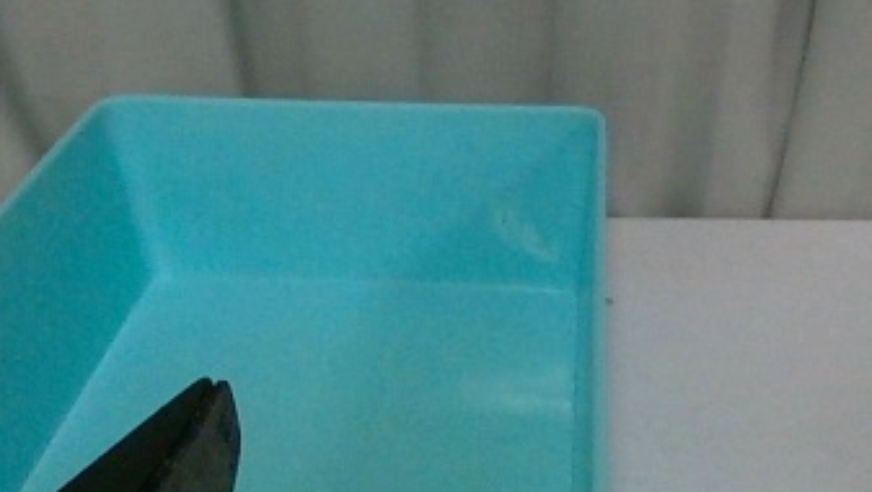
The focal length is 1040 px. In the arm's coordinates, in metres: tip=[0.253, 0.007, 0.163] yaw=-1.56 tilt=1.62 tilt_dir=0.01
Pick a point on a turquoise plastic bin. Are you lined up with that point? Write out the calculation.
Turquoise plastic bin: at (379, 265)
Going straight down, the gripper lands: below the image
Gap right in the image ~ -0.086 m
Gap up in the image ~ 0.362 m
Image right, in the arm's axes = (cos(yaw), sin(yaw)) = (cos(-1.56), sin(-1.56)) = (0.011, -1.000)
Image up, in the arm's axes = (-sin(yaw), cos(yaw)) = (1.000, 0.011)
Move = gap right * image right + gap up * image up = -0.086 * (0.011, -1.000) + 0.362 * (1.000, 0.011) = (0.361, 0.090) m
New position = tip + move = (0.253, 0.007) + (0.361, 0.090) = (0.614, 0.097) m
Length of the move = sqrt(0.361**2 + 0.090**2) = 0.372 m
Lined up (within 0.02 m)? 0.372 >= 0.02, so no
